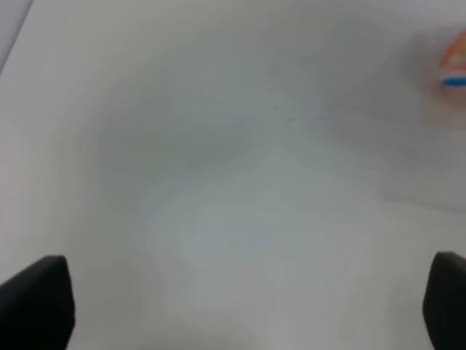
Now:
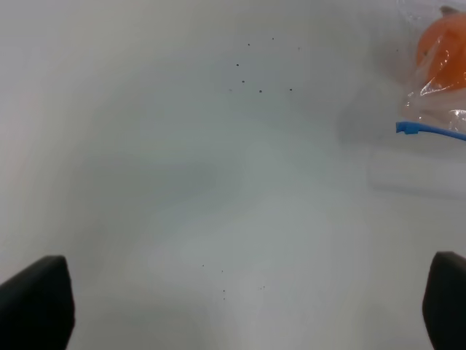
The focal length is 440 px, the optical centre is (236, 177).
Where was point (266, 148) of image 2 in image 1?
[295, 193]
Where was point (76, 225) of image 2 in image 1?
[112, 277]
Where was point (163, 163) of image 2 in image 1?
[193, 211]
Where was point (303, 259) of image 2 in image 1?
[335, 312]
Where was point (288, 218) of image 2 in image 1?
[319, 268]
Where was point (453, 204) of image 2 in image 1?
out of view
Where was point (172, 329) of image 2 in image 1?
out of view
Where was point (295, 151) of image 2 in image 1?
[324, 195]
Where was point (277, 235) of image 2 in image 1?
[308, 287]
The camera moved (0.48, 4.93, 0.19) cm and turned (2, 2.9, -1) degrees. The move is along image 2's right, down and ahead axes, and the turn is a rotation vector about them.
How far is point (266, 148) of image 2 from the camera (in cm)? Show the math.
In image 1: (295, 193)
Lens distortion: small
Without the rotation = (295, 193) rotated by (-2, -2.9, 1) degrees = (272, 209)
Shift in y = 209 - 148 = 61 px
Pixels from centre = 209 - 177 = 32 px
Depth = (focal length · move down - pixels from centre · move ahead) / shift = (440 · 4.93 - 32 · 0.19) / 61 = (2169.2 - 6.08) / 61 = 2163.12 / 61 = 35.5 cm
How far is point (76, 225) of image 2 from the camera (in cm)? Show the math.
In image 1: (112, 277)
Lens distortion: small
Without the rotation = (112, 277) rotated by (-2, -2.9, 1) degrees = (84, 293)
Shift in y = 293 - 225 = 68 px
Pixels from centre = 293 - 177 = 116 px
Depth = (focal length · move down - pixels from centre · move ahead) / shift = (440 · 4.93 - 116 · 0.19) / 68 = (2169.2 - 22.04) / 68 = 2147.16 / 68 = 31.6 cm
